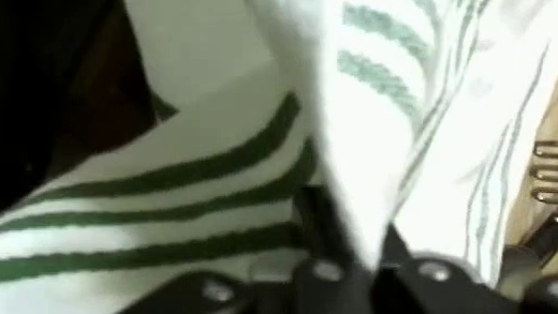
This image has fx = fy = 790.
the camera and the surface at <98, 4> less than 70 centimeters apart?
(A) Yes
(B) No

A

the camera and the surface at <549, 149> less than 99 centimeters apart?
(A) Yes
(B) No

A

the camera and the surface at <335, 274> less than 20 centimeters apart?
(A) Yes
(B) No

A

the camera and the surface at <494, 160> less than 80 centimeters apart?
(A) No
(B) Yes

B

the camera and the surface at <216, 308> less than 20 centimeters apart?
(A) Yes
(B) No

A

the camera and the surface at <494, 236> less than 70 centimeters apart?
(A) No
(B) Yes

B

